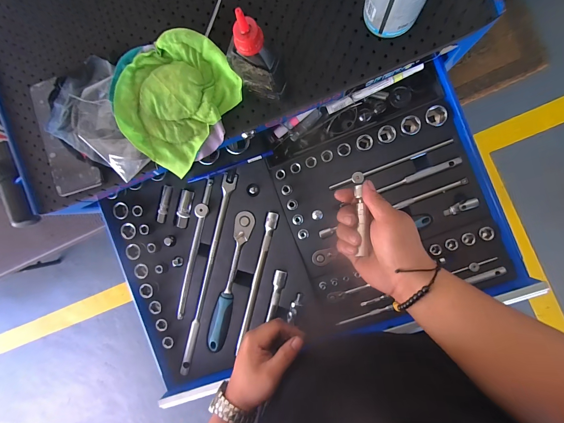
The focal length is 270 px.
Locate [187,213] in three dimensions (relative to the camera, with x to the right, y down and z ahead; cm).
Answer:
(-16.3, 0.3, 46.1)

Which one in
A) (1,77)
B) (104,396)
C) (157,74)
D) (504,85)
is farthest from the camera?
(104,396)

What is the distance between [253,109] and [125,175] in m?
0.198

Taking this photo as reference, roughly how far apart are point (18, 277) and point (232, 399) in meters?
1.627

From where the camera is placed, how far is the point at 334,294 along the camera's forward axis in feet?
1.408

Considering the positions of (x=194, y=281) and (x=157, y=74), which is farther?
(x=194, y=281)

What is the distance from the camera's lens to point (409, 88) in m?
0.398

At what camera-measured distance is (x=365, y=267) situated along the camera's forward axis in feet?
1.116

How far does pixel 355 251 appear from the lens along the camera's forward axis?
1.085ft

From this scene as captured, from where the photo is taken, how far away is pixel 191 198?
18.05 inches

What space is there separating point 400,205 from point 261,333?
11.06 inches

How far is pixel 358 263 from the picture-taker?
34.5cm

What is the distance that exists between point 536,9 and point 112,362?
295.0cm

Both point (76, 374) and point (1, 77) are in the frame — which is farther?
point (76, 374)

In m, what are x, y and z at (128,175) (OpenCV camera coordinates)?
(-0.212, -0.050, 0.369)

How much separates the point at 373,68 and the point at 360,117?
3.07 inches

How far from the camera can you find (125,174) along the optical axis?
368 mm

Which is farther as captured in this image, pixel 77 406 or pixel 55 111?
pixel 77 406

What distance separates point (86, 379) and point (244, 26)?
6.834ft

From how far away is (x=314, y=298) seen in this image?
1.428ft

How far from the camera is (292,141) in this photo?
0.437 metres

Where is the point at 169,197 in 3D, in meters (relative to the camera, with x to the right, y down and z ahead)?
(-0.194, -0.025, 0.462)

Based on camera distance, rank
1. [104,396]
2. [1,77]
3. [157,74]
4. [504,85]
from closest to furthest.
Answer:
[157,74]
[1,77]
[504,85]
[104,396]
